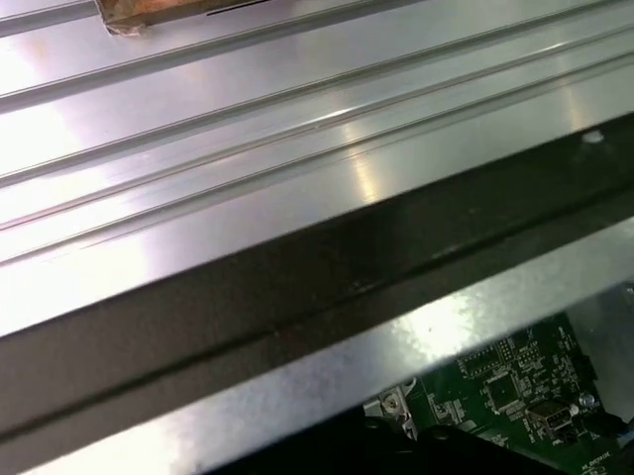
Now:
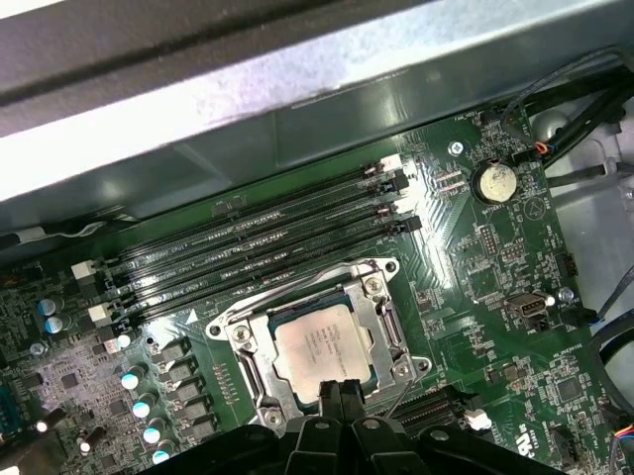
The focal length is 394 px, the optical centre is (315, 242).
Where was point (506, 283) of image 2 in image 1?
[526, 390]
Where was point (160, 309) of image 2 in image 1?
hidden
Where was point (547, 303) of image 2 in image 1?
[572, 413]
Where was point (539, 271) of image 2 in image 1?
[557, 375]
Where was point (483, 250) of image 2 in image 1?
[500, 357]
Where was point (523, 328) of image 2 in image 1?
[548, 438]
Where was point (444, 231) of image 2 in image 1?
hidden
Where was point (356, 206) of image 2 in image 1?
hidden
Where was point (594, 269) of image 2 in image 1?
[608, 367]
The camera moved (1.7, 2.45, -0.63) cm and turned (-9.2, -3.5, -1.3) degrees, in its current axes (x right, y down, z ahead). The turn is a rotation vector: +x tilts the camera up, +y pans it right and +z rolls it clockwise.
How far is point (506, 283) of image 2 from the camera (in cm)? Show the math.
In image 1: (526, 390)
Lens distortion: small
With the camera's turn undone = (526, 390) rotated by (9.2, 3.5, 1.3) degrees = (544, 330)
Shift in y = 330 - 283 = 47 px
Pixels from centre = 330 - 242 = 88 px
Depth = (focal length * move down - pixels from centre * move ahead) / shift = (394 * 2.45 - 88 * (-0.63)) / 47 = (965.3 - (-55.44)) / 47 = 1020.74 / 47 = 21.7 cm
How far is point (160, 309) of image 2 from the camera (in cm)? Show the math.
In image 1: hidden, so can't triangulate
Estimated depth ≈ 19.3 cm
